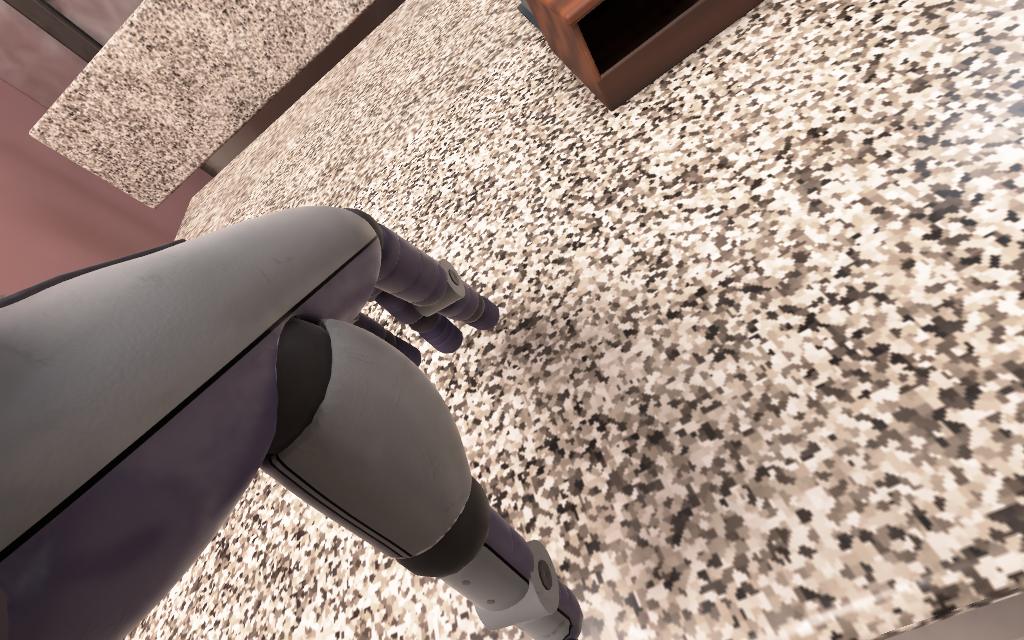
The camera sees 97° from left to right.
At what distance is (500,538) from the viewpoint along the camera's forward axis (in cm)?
11.2

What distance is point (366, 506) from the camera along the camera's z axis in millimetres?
84

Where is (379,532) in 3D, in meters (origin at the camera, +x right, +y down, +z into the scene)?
(-0.026, 0.042, 0.089)

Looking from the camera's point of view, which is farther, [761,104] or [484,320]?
[761,104]

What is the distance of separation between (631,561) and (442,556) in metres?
0.114

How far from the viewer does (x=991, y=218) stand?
0.172m

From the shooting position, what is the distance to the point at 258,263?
0.260 ft

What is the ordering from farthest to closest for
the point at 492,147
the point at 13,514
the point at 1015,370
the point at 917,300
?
the point at 492,147 > the point at 917,300 > the point at 1015,370 > the point at 13,514

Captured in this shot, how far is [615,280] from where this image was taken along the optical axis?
252 mm

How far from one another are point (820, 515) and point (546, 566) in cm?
10.1

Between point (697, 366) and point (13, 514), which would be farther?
point (697, 366)

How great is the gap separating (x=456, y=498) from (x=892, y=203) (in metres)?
0.218

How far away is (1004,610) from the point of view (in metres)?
0.154

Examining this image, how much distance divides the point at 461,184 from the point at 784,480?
0.319 m

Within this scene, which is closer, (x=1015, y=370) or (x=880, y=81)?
(x=1015, y=370)

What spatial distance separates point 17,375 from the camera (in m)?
0.046

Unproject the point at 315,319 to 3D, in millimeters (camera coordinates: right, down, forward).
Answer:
(-38, 0, 88)

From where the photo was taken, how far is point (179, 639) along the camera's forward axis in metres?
0.300

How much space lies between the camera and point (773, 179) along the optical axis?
0.230 metres

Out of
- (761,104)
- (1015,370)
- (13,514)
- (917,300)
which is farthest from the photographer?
(761,104)

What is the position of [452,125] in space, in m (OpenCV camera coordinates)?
(-0.060, -0.196, 0.455)

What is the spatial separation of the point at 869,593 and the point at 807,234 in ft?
0.468

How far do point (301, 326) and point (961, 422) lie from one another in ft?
0.657
